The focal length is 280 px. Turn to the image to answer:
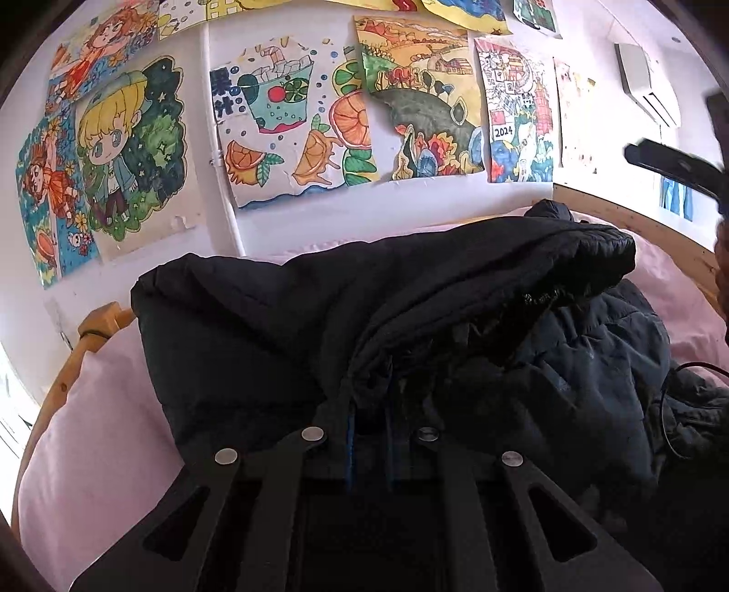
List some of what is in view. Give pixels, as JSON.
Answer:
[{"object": "air conditioner", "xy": [647, 87]}, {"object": "black padded jacket", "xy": [319, 310]}, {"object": "pink sheet", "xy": [91, 433]}]

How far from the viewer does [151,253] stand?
1.288 feet

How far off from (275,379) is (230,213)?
363 mm

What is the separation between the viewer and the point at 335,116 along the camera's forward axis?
395 millimetres

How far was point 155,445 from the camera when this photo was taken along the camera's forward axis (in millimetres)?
147

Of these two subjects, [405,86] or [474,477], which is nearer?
[474,477]

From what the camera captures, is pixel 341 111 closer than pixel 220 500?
No

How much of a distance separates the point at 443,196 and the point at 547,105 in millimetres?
449

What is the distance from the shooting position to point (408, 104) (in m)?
0.416

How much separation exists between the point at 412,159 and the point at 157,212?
0.480 meters

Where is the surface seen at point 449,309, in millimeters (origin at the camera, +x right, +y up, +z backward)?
(33, -1, -108)

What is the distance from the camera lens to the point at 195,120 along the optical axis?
0.318 m

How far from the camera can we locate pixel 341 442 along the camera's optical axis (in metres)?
0.076

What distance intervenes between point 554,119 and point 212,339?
88.6cm

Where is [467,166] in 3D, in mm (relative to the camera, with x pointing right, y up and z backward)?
(216, 298, -519)

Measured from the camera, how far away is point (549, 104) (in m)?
0.479

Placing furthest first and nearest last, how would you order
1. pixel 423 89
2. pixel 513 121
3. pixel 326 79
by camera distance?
pixel 513 121, pixel 423 89, pixel 326 79

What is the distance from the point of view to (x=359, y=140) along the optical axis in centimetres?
42.9
